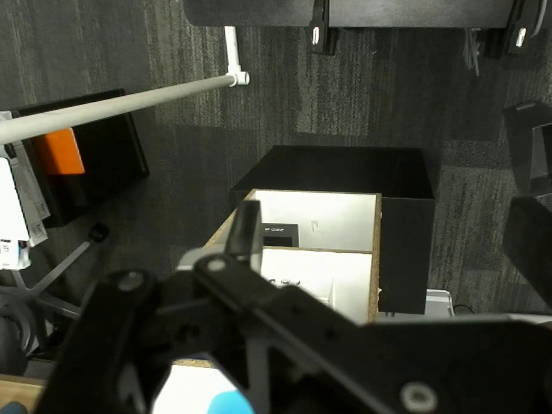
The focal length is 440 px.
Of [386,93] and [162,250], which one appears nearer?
[386,93]

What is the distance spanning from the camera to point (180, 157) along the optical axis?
1.436 meters

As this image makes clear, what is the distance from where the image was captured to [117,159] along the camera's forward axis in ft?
4.450

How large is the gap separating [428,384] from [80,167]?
127.0 centimetres

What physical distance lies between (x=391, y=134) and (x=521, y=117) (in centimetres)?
34.2

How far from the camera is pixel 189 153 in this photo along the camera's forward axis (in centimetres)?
142.4

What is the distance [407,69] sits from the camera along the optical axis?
1.182 meters

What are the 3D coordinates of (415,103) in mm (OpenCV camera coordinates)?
(387, -288, 1205)

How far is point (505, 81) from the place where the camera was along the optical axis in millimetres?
1129

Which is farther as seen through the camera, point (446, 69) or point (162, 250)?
point (162, 250)

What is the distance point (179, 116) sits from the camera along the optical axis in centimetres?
139.7

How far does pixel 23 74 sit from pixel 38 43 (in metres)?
0.115

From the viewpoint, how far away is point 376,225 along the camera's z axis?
779 mm

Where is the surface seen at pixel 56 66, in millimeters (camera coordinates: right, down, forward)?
(-663, -425, 1414)

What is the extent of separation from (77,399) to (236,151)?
1.324m

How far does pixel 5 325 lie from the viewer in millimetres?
1185

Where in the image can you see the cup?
[229, 408]
